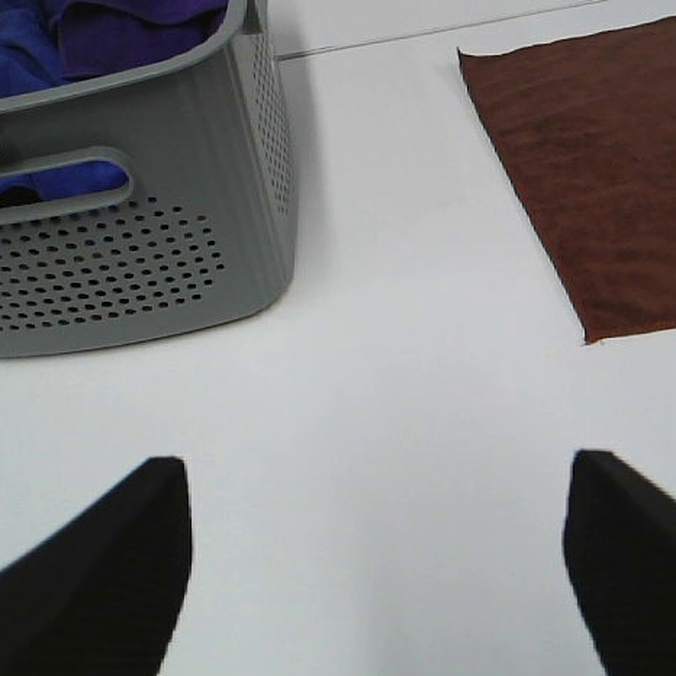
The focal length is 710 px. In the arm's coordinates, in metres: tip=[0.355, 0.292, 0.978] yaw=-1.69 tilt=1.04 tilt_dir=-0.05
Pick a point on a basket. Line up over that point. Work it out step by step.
Basket: pixel (182, 250)
Where the gripper would land: below the picture
Offset right in the picture ≈ -0.127 m
Offset up in the picture ≈ 0.240 m
Picture right, in the arm's axes = (cos(yaw), sin(yaw)) = (cos(-1.69), sin(-1.69)) = (-0.119, -0.993)
Picture up, in the arm's axes = (-sin(yaw), cos(yaw)) = (0.993, -0.119)
Move = offset right × picture right + offset up × picture up = -0.127 × (-0.119, -0.993) + 0.240 × (0.993, -0.119) = (0.253, 0.098) m
Target = tip + move = (0.355, 0.292) + (0.253, 0.098) = (0.608, 0.390) m
Distance to move = √(0.253² + 0.098²) = 0.271 m
Lined up before the move (within 0.02 m)? 0.271 ≥ 0.02, so no
